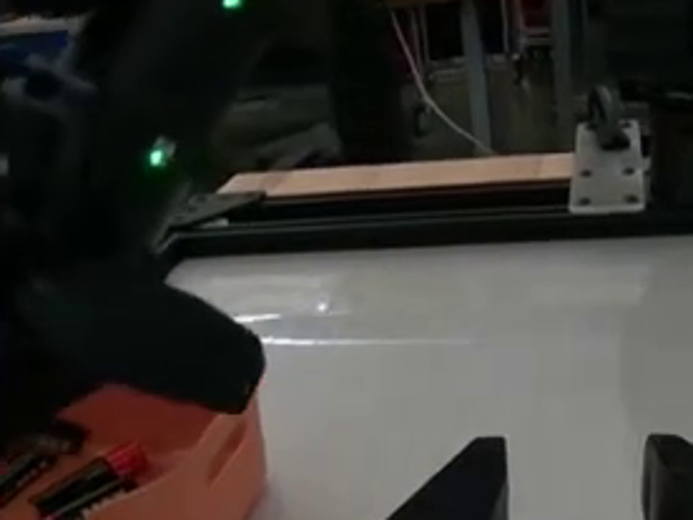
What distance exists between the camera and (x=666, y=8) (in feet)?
1.464

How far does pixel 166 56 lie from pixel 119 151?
0.034 m

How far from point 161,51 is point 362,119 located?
1.395 meters

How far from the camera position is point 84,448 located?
0.395 m

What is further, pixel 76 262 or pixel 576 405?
pixel 576 405

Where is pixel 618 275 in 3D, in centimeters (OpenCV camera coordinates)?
(16.2, 0.8, 46.5)

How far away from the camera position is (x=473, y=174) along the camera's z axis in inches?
25.15

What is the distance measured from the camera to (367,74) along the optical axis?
160.9 cm

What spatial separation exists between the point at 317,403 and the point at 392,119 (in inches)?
50.54

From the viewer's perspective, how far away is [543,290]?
18.41 inches

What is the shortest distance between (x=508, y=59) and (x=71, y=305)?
10.403 feet

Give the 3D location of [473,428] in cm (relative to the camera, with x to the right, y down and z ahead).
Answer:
(5.8, 7.7, 36.4)

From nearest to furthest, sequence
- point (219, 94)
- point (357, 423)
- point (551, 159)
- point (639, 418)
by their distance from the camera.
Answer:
1. point (219, 94)
2. point (639, 418)
3. point (357, 423)
4. point (551, 159)

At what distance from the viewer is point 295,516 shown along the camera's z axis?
336 mm

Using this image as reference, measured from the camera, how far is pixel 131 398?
1.238ft

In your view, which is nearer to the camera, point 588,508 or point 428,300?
point 588,508

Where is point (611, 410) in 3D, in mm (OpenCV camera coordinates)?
(121, 68, 353)

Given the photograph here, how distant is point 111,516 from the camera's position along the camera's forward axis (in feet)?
0.923

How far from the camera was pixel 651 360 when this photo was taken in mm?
381

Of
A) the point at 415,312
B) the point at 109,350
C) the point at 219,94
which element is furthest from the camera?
the point at 415,312

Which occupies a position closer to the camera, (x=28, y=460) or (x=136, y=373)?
(x=136, y=373)

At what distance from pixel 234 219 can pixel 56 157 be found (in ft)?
1.231

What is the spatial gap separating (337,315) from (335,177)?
0.776 ft
